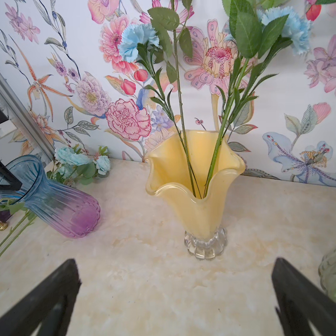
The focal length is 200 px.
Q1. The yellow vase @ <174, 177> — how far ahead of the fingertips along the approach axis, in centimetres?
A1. 23.7 cm or so.

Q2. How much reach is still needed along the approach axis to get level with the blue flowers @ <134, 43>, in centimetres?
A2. That'd be 29.0 cm.

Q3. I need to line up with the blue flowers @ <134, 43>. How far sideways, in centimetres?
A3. My estimate is 6.6 cm left.

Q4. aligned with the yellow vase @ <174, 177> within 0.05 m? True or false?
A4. false

